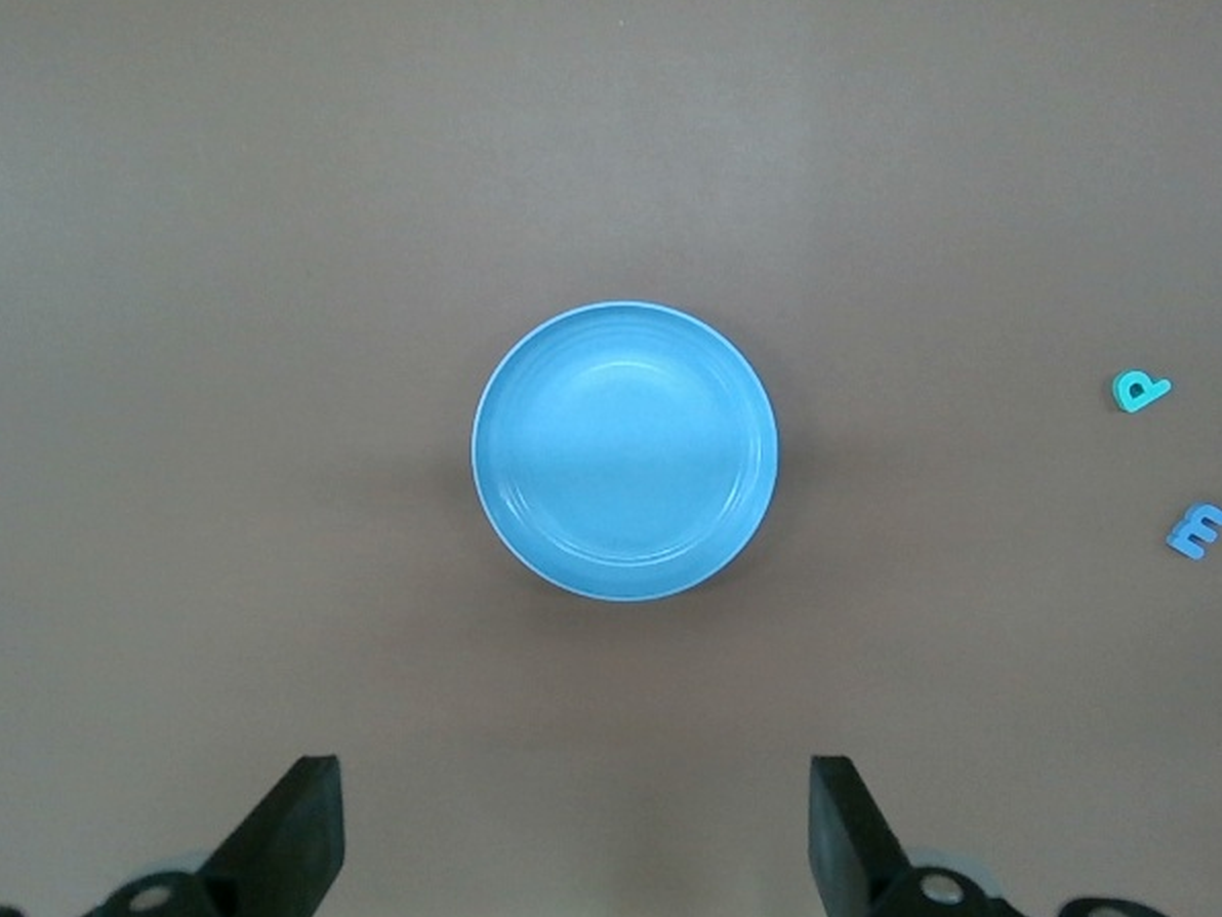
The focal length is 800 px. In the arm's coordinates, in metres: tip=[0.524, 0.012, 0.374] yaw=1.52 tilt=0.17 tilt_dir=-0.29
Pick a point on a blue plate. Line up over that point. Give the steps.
Blue plate: at (624, 442)
Spot straight below the gripper: (634, 423)
Error right in the image ≈ -0.006 m
Error up in the image ≈ -0.012 m
Image right, in the arm's axes = (cos(yaw), sin(yaw)) = (cos(1.52), sin(1.52)) = (0.051, 0.999)
Image up, in the arm's axes = (-sin(yaw), cos(yaw)) = (-0.999, 0.051)
Move = error right * image right + error up * image up = -0.006 * (0.051, 0.999) + (-0.012) * (-0.999, 0.051) = (0.012, -0.007) m
Goal = tip + move = (0.524, 0.012) + (0.012, -0.007) = (0.536, 0.005) m
Length of the move = sqrt(0.012^2 + (-0.007)^2) = 0.014 m
Lined up before the move (within 0.02 m)? 0.014 < 0.02, so yes
